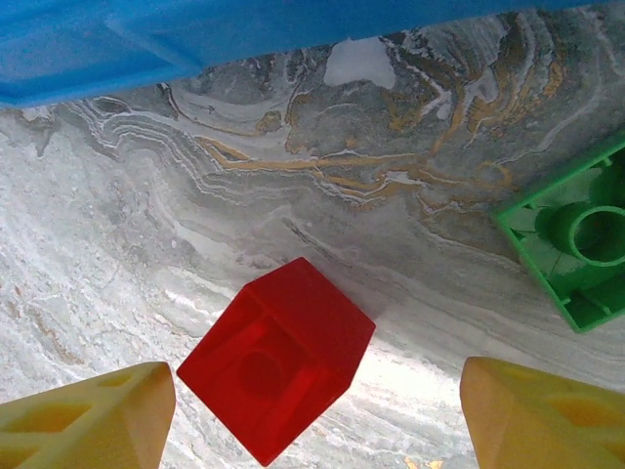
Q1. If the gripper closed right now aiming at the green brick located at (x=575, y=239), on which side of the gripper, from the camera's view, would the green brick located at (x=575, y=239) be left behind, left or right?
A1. right

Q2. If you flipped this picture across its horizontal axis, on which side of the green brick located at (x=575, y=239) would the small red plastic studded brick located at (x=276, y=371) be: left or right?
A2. left

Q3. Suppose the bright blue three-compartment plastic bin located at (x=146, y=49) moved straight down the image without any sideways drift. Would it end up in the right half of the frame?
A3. no

